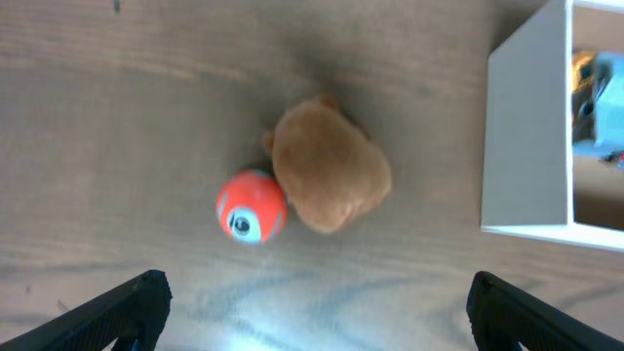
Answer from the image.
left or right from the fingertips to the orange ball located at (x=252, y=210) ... Left.
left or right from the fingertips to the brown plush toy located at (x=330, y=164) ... Right.
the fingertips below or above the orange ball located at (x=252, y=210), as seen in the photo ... Below.
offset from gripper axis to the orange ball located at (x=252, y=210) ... 0.047 m left, then 0.057 m down.
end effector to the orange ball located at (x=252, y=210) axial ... 0.133 m.
